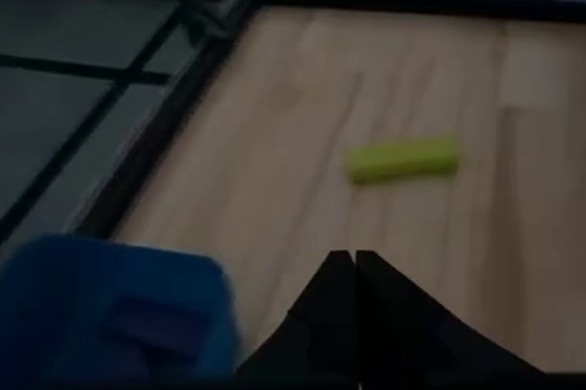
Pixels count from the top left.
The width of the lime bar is 0.027 metres.
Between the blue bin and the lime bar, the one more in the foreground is the blue bin.
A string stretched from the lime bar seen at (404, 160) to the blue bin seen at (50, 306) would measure 0.241 metres.
